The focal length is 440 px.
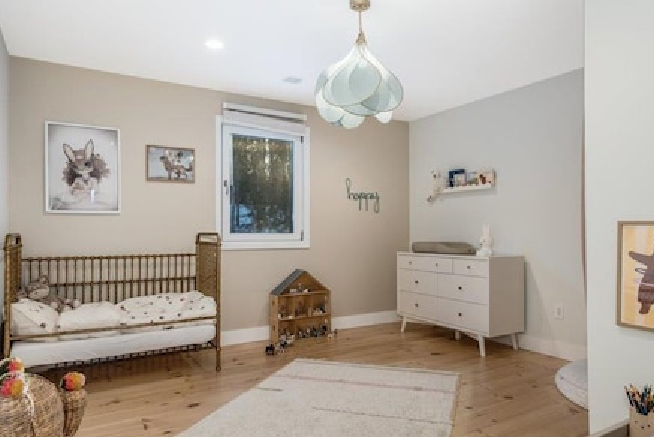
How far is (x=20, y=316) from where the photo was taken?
2.95 m

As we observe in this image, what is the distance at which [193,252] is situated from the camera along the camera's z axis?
426cm

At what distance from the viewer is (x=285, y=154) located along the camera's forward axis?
188 inches

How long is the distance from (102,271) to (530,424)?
11.3 ft

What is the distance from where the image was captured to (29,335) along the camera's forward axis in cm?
296

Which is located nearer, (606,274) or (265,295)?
(606,274)

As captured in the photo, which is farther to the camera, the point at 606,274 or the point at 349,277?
the point at 349,277

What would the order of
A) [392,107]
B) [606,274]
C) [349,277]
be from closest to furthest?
[606,274], [392,107], [349,277]

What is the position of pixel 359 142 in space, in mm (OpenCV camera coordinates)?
(394, -879, 5139)

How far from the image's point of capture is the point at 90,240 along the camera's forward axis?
3.85 metres

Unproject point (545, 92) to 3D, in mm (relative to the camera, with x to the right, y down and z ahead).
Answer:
(1968, -1137, 3848)

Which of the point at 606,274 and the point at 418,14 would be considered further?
the point at 418,14

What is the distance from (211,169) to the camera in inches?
172

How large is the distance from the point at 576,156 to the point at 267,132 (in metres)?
2.94

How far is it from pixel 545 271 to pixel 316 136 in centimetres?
270

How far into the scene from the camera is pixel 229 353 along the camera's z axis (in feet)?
13.4

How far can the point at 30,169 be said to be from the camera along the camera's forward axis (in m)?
3.68

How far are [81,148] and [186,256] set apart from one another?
124cm

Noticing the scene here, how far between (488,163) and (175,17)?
10.2 feet

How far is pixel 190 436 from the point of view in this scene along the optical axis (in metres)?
2.46

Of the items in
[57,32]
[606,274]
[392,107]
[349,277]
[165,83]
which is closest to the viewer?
[606,274]

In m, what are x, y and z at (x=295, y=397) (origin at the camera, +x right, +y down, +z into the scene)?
(-0.20, 1.20, 3.00)

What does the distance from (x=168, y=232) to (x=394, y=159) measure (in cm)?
271
